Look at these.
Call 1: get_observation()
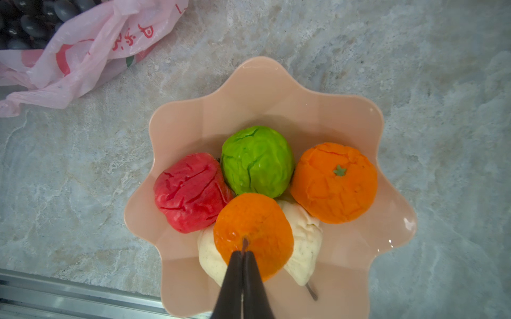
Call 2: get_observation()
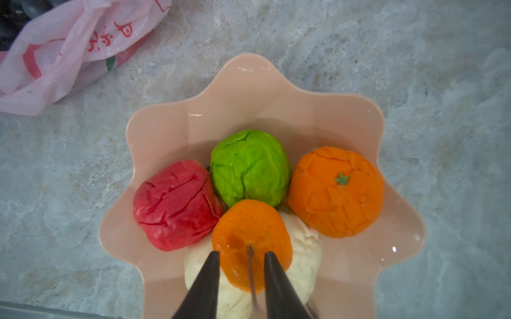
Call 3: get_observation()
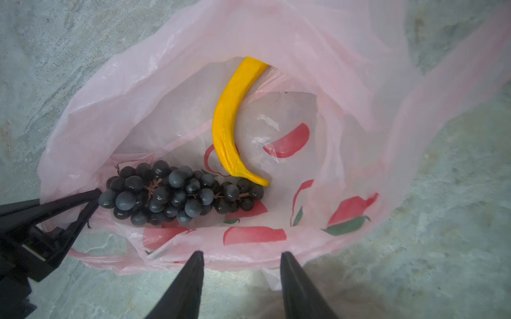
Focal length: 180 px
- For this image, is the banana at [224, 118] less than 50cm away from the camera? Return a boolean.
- true
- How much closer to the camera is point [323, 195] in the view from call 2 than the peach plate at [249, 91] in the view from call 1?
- 4.2cm
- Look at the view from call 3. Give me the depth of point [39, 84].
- 28.0cm
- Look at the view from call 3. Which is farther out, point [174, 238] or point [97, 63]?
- point [97, 63]
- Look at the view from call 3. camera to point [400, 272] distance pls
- 21.7cm
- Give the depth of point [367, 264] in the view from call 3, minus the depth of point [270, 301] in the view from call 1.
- 3.6cm
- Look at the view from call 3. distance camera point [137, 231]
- 19.4cm
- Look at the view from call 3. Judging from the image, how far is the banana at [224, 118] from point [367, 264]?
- 24.5cm
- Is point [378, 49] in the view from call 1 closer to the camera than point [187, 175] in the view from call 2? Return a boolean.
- false
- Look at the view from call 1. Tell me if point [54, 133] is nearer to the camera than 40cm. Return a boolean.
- true
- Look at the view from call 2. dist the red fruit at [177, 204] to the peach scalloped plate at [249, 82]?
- 10.5cm
